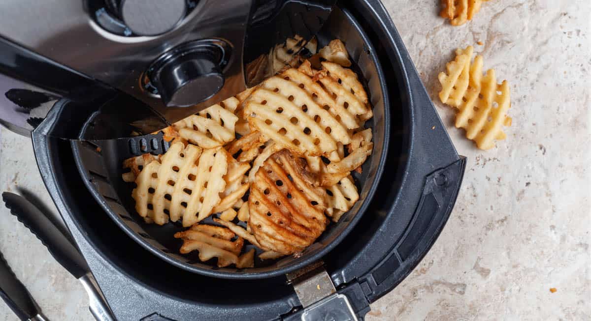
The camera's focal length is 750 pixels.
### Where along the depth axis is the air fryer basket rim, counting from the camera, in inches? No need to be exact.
20 in.

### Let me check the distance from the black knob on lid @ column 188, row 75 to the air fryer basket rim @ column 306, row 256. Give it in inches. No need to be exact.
6 in.

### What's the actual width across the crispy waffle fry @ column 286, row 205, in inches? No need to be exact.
2 in.

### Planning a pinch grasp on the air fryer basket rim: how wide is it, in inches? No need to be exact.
7 in.

